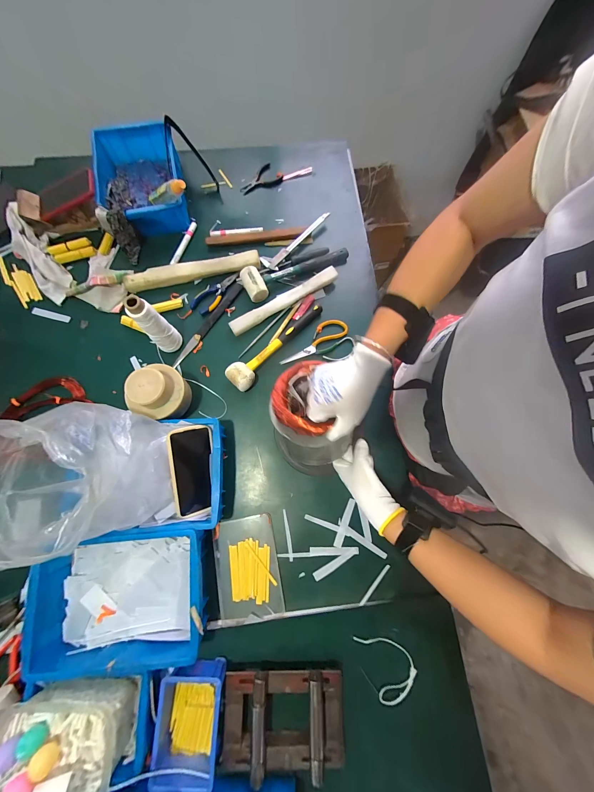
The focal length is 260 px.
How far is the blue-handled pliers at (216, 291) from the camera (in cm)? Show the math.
Opposite edges: (199, 312), (238, 273)
True span across the line of sight ≈ 13.8 cm
Span in pixels = √((238 - 199)² + (312 - 273)²) = 55 px
Distance from the camera = focal length · true span / span in pixels = 260 · 13.8 / 55 = 65.2 cm
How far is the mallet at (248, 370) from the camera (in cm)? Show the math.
Opposite edges: (231, 383), (322, 308)
True span across the line of sight ≈ 27.4 cm
Span in pixels = √((322 - 231)² + (383 - 308)²) = 118 px
Distance from the camera = focal length · true span / span in pixels = 260 · 27.4 / 118 = 60.4 cm
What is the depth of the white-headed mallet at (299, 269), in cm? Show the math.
Opposite edges: (263, 281), (348, 255)
True span across the line of sight ≈ 22.5 cm
Span in pixels = √((348 - 263)² + (281 - 255)²) = 89 px
Distance from the camera = focal length · true span / span in pixels = 260 · 22.5 / 89 = 65.7 cm
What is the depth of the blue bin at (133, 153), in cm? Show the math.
Opposite edges: (145, 122), (145, 236)
True span across the line of sight ≈ 30.0 cm
Span in pixels = 236 - 122 = 114 px
Distance from the camera = focal length · true span / span in pixels = 260 · 30.0 / 114 = 68.4 cm
